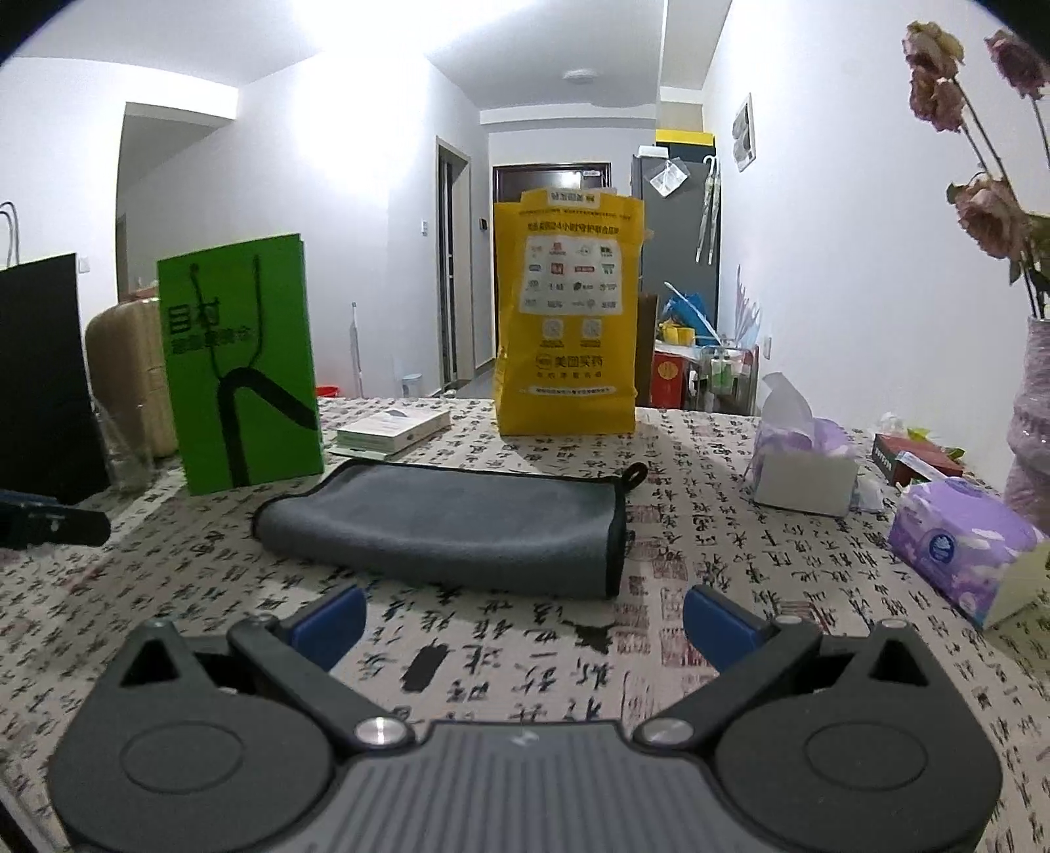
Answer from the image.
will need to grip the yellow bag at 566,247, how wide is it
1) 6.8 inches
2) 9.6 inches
1)

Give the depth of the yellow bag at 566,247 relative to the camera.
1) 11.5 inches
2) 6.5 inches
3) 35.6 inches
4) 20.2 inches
4)

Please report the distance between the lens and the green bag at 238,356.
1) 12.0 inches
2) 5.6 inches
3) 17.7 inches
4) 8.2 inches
3)

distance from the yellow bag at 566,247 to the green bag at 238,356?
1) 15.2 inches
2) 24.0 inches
1)

